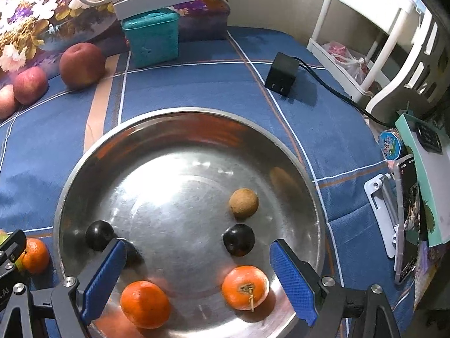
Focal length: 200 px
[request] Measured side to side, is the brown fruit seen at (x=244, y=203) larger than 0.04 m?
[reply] no
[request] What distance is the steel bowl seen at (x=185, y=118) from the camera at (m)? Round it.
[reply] 0.18
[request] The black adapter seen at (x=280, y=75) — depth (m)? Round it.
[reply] 0.21
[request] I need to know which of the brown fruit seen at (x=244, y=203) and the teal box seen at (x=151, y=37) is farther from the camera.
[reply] teal box
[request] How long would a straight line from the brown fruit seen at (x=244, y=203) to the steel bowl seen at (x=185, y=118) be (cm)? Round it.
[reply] 10
